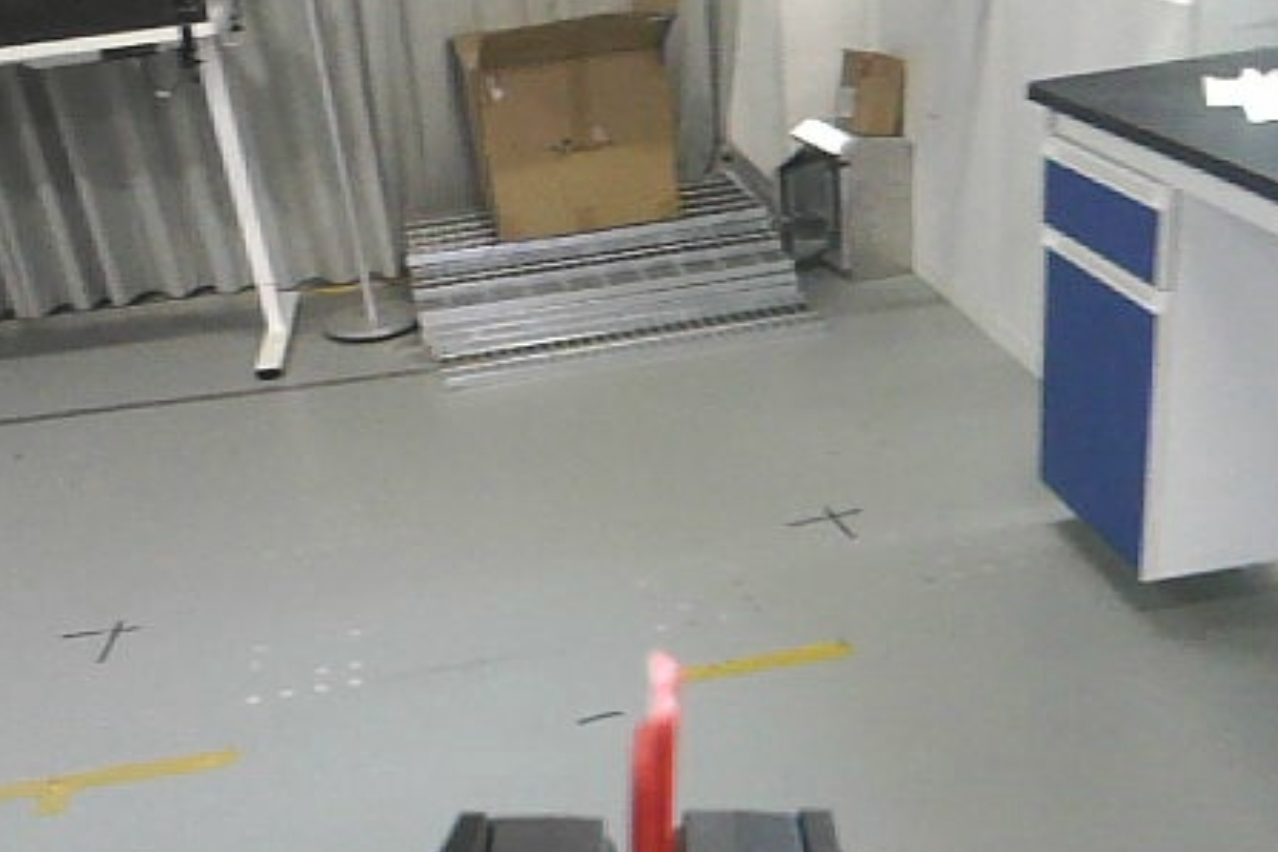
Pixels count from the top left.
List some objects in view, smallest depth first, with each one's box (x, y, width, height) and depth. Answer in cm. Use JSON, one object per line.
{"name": "metal panel stack", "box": [409, 172, 409, 214], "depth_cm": 337.9}
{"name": "cardboard box", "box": [835, 49, 71, 88], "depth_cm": 354.1}
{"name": "white paper", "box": [789, 120, 66, 37], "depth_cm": 366.0}

